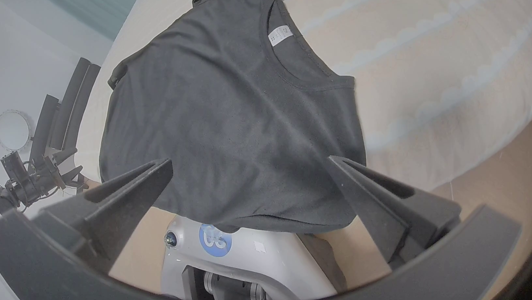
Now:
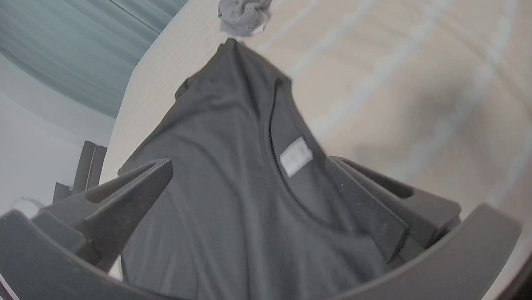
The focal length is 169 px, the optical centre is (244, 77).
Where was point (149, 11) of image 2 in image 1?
out of view
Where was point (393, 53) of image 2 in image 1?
out of view
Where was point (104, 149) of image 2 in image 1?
[98, 67]
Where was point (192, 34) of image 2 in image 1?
out of view
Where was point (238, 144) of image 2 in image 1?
[240, 3]
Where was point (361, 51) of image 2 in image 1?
out of view
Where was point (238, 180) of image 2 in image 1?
[236, 21]
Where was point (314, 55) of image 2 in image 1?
out of view
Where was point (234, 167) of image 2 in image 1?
[234, 15]
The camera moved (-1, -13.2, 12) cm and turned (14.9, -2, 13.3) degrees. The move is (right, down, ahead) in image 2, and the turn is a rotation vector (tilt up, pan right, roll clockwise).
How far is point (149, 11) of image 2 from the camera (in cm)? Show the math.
In image 1: out of view, so can't triangulate
Depth ≈ 133.3 cm
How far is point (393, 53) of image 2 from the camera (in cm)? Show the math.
In image 1: out of view, so can't triangulate
Depth ≈ 13.0 cm
